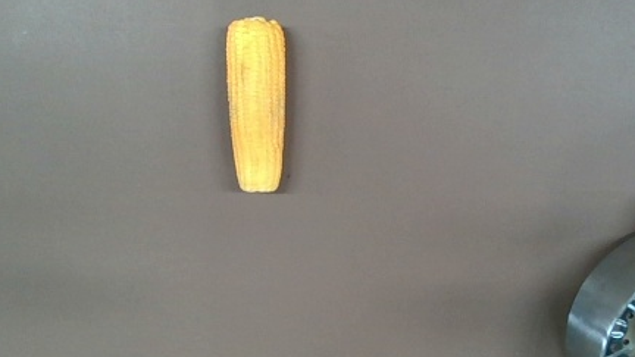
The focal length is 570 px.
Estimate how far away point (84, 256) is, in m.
0.569
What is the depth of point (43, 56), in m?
0.530
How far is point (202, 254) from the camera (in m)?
0.570
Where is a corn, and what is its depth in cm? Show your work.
Position in the image: (256, 53)
Edge pixels: (255, 18), (255, 191)
Span in the image = 191 - 18 = 173 px
Real span ≈ 15.2 cm
Depth = focal length · real span / span in the image = 570 · 15.2 / 173 = 50.1 cm
